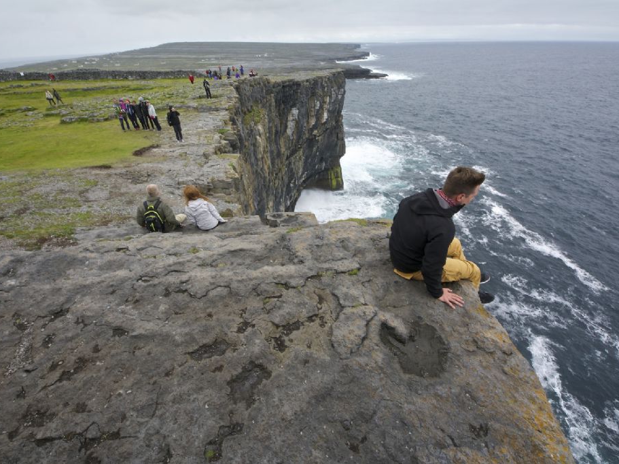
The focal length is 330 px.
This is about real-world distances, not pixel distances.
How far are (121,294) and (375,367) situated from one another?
194 inches

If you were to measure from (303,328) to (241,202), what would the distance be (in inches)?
450

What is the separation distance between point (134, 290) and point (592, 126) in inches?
3763

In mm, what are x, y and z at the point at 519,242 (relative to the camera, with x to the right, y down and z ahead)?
(21466, 1042, 33739)

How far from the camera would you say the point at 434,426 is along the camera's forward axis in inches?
170

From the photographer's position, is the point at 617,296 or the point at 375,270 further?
the point at 617,296

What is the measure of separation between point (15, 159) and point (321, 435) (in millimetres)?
21909

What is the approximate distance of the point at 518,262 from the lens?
31.1 metres

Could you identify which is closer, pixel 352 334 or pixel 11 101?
pixel 352 334

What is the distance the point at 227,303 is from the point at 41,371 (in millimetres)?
2887

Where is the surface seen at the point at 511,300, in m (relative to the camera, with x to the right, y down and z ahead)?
(16.55, 5.61, 26.97)

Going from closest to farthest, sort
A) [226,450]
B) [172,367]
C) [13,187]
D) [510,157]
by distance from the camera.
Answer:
[226,450] → [172,367] → [13,187] → [510,157]

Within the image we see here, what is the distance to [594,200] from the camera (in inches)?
1604

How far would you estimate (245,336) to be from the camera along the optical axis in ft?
17.9

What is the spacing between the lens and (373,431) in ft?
14.1

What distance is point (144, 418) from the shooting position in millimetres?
4323

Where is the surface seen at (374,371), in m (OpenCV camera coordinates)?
(0.98, 2.11, 4.99)

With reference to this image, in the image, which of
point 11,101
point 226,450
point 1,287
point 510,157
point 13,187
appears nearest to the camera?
point 226,450

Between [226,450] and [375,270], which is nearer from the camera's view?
[226,450]

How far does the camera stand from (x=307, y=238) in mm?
8211

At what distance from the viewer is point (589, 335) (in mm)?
23930

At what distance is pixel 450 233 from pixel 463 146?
211 ft

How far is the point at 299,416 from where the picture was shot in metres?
4.41
